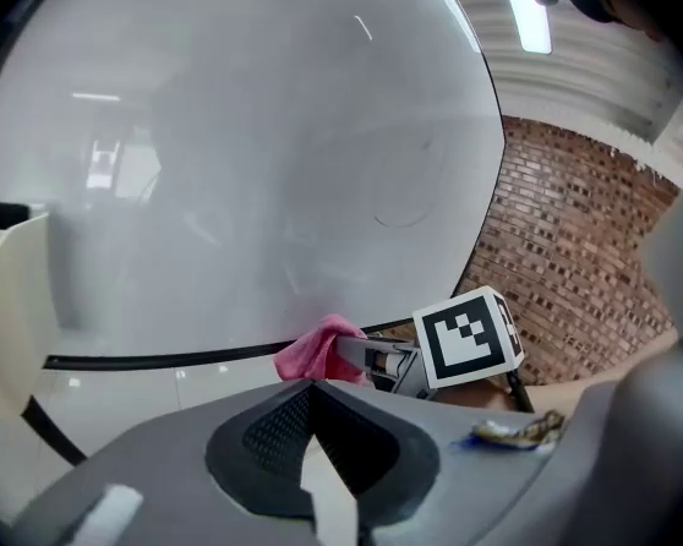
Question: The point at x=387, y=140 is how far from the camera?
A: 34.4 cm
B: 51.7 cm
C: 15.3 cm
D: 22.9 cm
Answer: D

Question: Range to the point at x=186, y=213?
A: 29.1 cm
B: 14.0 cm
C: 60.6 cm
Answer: B

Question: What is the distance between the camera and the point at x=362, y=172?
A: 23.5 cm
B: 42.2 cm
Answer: A

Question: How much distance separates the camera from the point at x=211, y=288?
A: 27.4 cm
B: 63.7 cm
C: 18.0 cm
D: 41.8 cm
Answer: C

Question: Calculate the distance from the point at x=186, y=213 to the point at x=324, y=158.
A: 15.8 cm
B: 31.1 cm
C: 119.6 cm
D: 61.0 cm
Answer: A

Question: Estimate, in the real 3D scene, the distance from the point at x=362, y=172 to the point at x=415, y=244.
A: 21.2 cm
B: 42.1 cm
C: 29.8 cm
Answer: A

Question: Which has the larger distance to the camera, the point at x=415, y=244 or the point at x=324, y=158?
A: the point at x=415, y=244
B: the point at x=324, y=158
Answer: A

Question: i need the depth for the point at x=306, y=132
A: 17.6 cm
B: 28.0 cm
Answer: A

